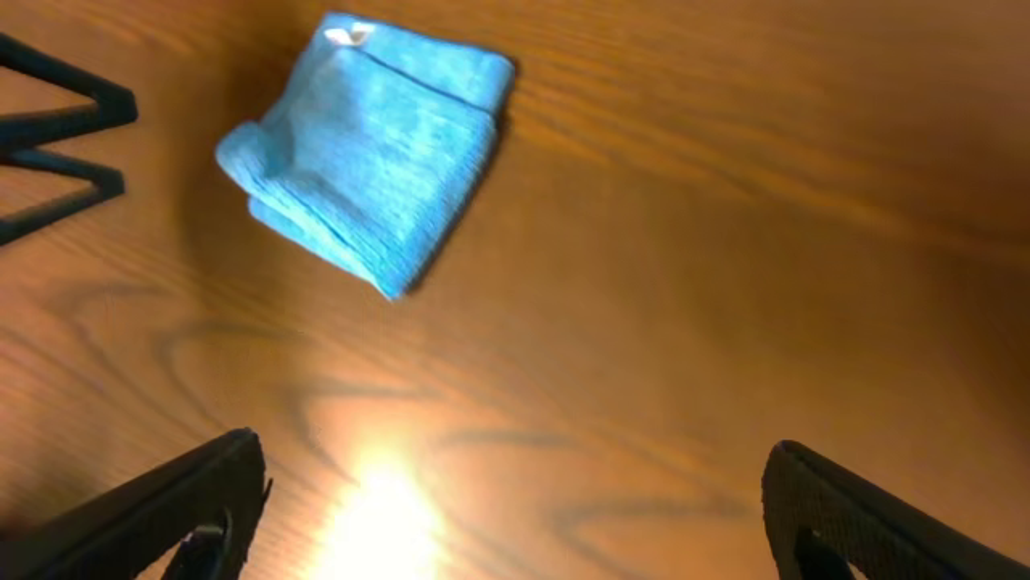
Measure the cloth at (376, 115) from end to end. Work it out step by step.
Real size ≈ 17.4 cm
Edge pixels: (301, 244), (422, 37)
Apparent size = √((422 - 301)² + (244 - 37)²) = 240 px
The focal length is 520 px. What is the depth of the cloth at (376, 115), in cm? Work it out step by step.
Depth = focal length · real size / apparent size = 520 · 17.4 / 240 = 37.7 cm
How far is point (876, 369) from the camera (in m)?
0.301
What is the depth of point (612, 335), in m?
0.327
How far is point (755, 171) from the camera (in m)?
0.336
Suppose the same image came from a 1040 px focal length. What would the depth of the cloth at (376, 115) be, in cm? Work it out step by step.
Depth = focal length · real size / apparent size = 1040 · 17.4 / 240 = 75.4 cm
